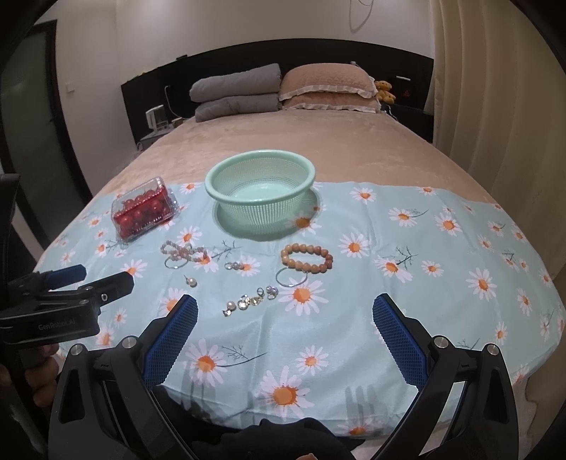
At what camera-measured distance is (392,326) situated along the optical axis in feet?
0.279

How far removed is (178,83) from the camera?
57.95 inches

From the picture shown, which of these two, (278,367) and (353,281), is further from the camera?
(353,281)

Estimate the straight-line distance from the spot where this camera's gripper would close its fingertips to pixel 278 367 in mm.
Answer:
149

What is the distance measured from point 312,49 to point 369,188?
5.255ft

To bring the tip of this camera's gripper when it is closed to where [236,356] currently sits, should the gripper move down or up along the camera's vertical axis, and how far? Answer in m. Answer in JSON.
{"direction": "down", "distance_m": 0.112}

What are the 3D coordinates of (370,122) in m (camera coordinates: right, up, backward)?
(0.458, 0.585, -0.969)

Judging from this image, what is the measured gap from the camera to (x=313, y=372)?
0.693ft

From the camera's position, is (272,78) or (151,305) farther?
(272,78)

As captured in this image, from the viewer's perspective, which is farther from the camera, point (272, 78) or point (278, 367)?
point (272, 78)

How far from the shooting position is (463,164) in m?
1.042

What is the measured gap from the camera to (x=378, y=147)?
67.5cm

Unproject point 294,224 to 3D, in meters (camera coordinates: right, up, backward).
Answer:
(0.020, 0.017, -0.396)

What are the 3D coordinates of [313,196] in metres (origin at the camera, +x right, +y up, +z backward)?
(0.064, 0.079, -0.454)

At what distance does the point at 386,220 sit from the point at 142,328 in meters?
0.457

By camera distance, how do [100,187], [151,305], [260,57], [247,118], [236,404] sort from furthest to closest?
1. [100,187]
2. [260,57]
3. [247,118]
4. [151,305]
5. [236,404]

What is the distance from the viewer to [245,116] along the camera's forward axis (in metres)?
1.194

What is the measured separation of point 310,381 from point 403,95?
2.093 meters

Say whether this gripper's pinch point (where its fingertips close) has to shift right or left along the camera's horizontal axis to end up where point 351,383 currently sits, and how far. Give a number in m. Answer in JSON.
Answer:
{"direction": "right", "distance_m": 0.076}

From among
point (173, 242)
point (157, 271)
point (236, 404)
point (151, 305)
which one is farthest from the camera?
point (173, 242)

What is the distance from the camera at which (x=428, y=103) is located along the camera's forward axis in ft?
4.397

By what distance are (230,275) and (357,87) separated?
1.431 meters

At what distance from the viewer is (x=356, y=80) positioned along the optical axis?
112.7 cm

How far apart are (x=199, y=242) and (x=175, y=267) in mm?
66

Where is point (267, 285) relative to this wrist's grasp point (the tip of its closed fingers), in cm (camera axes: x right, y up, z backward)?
(-2.3, -3.6, -17.4)

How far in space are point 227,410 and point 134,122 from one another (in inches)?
101.40

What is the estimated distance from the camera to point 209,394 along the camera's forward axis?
0.198m
